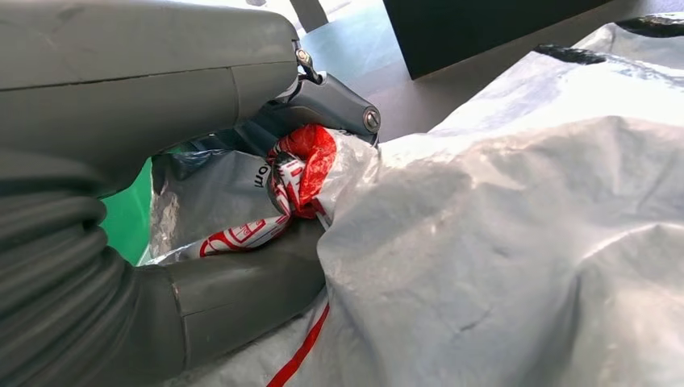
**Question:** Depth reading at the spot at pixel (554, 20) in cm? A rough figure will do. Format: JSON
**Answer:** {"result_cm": 22}

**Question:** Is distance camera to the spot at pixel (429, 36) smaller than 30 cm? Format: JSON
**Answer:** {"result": true}

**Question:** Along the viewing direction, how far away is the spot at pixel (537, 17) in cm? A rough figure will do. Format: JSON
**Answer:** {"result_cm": 22}

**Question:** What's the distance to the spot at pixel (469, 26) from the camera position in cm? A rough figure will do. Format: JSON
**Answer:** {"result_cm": 22}

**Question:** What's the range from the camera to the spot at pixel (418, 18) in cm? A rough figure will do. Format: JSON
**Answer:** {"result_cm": 22}

